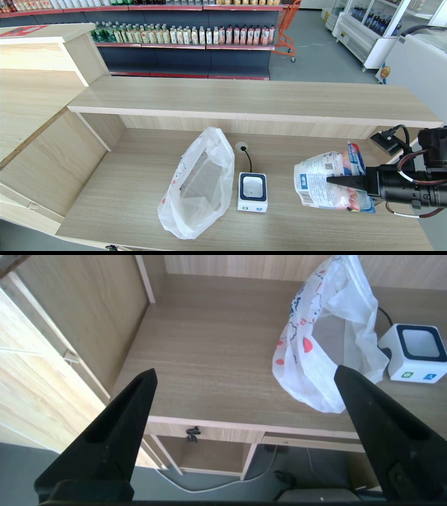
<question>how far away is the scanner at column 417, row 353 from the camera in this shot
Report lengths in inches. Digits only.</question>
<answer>17.8</answer>
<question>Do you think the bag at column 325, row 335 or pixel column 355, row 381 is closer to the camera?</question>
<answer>pixel column 355, row 381</answer>
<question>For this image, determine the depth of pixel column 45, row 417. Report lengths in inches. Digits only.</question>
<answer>24.3</answer>
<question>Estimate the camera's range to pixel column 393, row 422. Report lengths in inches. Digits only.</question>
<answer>3.4</answer>
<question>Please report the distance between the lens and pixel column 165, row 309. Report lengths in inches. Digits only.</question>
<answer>23.2</answer>
